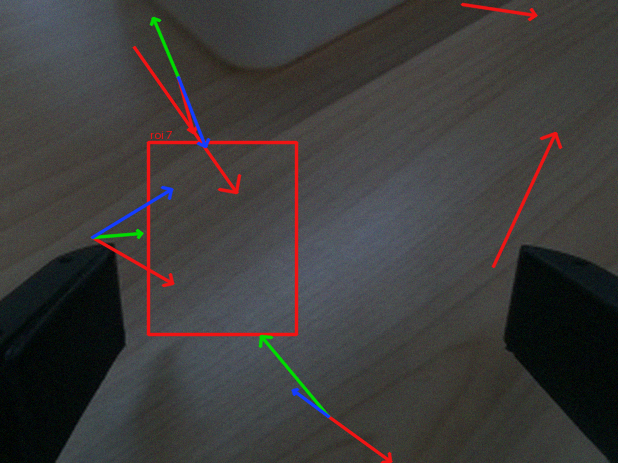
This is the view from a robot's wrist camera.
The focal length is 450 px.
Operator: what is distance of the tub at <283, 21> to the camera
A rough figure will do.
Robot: Roughly 0.15 m from the viewpoint.
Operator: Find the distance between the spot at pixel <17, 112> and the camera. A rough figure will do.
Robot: It's about 0.16 m away.
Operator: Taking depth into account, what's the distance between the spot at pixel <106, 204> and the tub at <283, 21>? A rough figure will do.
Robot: Roughly 0.09 m in a straight line.
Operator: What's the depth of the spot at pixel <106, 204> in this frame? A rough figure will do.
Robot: Somewhere near 0.14 m.
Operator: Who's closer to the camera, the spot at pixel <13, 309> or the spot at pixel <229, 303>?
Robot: That's the spot at pixel <13, 309>.
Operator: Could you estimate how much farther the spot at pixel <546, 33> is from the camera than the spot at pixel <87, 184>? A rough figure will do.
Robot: 0.06 m behind.
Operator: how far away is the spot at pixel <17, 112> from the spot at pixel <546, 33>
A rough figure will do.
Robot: Roughly 0.22 m.
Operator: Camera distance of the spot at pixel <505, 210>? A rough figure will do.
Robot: It's about 0.15 m away.
